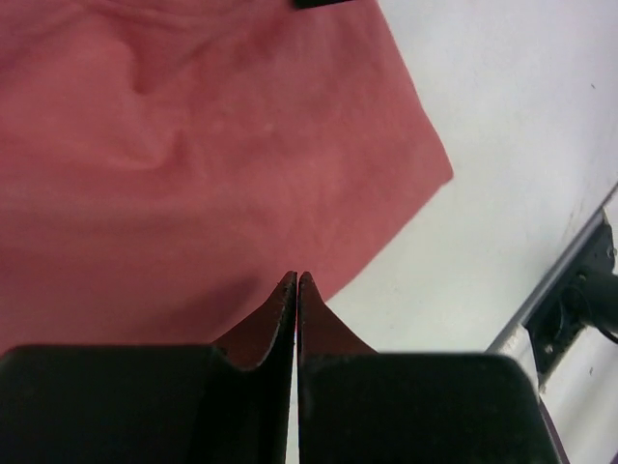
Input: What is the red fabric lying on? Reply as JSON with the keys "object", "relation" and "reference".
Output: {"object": "red fabric", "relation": "on", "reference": "white surface"}
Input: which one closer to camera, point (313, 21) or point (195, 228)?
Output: I'd say point (195, 228).
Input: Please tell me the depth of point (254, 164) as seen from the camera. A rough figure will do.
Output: About 17 cm.
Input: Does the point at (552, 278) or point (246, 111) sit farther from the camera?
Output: The farther one is the point at (552, 278).
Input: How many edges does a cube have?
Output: A cube has 12 edges.
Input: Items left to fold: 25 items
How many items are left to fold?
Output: There are 25 items left to fold.
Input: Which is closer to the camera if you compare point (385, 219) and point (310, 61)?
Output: Point (310, 61) is the nearer one.
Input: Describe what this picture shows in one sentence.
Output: A piece of red fabric lies on a white surface, with dark gripper fingers at the bottom of the view and a black object at the right.
